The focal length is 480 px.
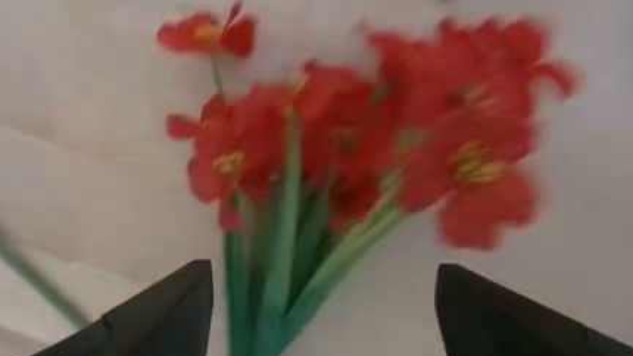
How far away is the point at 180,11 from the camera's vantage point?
7.32 inches

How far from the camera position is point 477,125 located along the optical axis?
150 mm

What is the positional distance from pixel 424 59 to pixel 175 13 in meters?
0.10

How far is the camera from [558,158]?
0.19m

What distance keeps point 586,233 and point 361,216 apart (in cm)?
9.7

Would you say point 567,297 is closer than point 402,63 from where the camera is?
No

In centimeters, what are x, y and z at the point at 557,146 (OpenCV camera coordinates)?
(9.3, -1.2, 19.1)

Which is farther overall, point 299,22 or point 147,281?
point 147,281

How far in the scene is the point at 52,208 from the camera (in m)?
0.20

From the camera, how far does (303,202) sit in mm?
167

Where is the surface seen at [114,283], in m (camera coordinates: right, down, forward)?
(-0.093, 0.048, 0.208)

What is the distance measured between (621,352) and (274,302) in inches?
5.28

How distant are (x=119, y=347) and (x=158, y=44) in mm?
154

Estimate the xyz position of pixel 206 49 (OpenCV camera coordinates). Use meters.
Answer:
(-0.044, -0.051, 0.187)

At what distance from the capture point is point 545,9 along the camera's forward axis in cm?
18.2

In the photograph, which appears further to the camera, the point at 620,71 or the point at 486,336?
the point at 620,71

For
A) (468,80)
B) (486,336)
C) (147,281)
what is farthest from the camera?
(147,281)

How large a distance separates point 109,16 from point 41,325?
0.479 feet

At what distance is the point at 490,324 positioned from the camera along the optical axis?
83mm

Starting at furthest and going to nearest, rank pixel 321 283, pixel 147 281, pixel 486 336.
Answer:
pixel 147 281
pixel 321 283
pixel 486 336

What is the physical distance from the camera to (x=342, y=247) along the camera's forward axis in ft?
0.58

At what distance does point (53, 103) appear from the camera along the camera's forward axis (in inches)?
7.64

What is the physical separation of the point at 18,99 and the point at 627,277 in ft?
0.87
